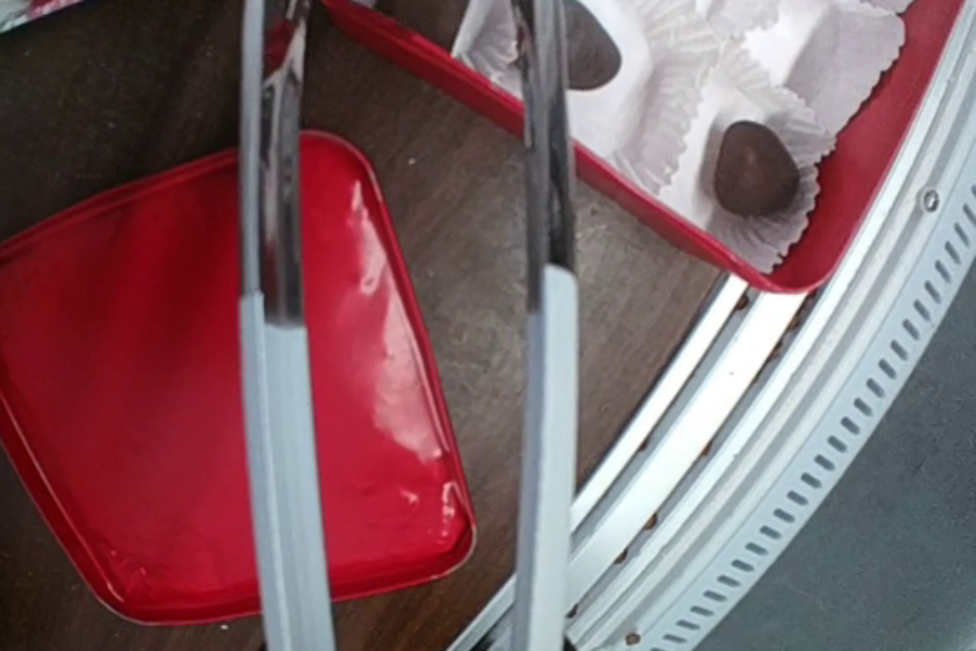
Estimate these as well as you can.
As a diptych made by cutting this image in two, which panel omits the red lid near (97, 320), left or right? Right.
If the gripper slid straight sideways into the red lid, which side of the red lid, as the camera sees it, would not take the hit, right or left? Left.
